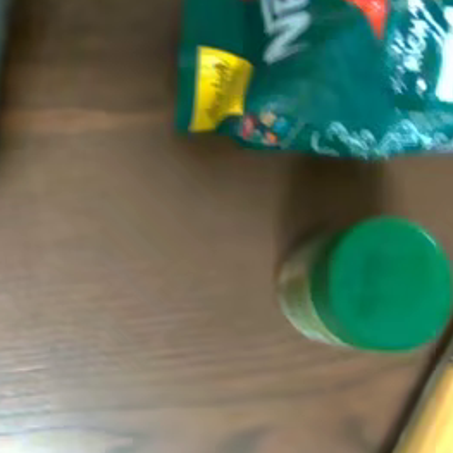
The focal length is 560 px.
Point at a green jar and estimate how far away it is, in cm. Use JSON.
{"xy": [366, 279], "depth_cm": 26.8}
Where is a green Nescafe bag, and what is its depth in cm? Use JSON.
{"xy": [350, 61], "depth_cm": 29.0}
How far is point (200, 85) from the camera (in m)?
0.324
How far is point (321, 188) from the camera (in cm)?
35.8
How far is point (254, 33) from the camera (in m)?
0.318
